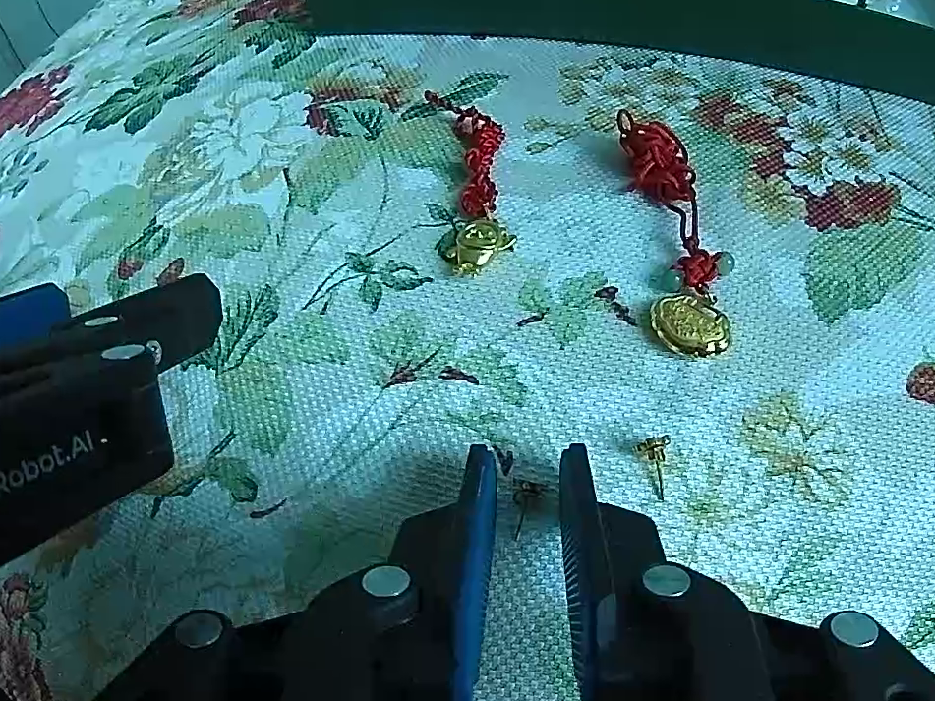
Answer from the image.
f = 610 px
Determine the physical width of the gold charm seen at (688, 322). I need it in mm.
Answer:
20 mm
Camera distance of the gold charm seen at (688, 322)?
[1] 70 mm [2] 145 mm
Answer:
[2] 145 mm
